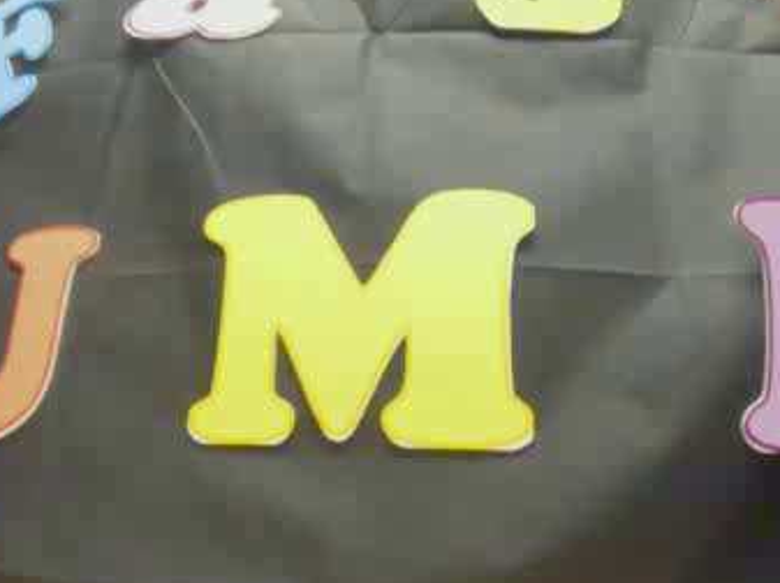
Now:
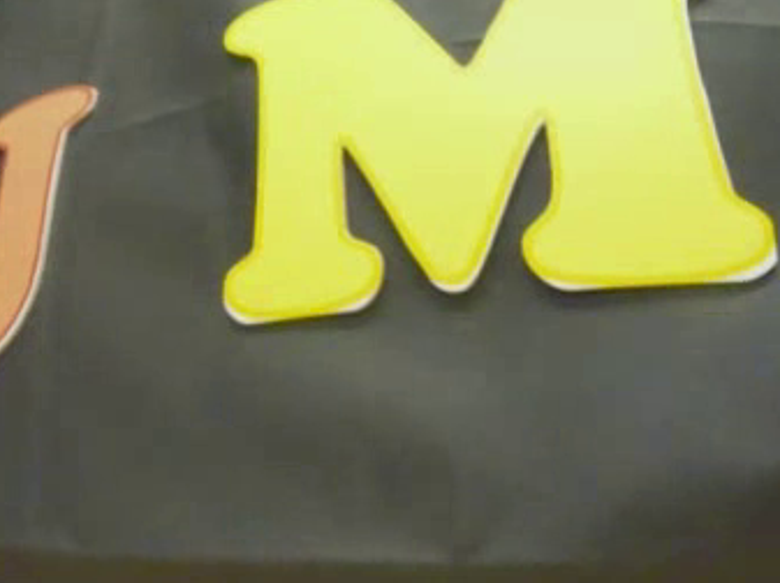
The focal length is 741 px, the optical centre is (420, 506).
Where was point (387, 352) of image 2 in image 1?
[292, 472]
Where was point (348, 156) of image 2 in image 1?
[279, 338]
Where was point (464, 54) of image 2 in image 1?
[364, 274]
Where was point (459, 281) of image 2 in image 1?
[340, 435]
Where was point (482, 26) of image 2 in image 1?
[379, 254]
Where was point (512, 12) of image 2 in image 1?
[400, 246]
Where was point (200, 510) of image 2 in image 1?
[157, 561]
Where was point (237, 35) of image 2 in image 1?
[212, 225]
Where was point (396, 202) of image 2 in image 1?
[307, 376]
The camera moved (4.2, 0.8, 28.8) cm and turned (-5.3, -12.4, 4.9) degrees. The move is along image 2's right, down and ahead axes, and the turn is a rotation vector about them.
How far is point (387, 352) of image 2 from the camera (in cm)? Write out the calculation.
Match in image 1: (292, 472)
Lens distortion: too large to triangulate
Depth: about 44.3 cm
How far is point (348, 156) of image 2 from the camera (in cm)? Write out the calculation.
Match in image 1: (279, 338)
Lens distortion: too large to triangulate
Depth: about 44.5 cm
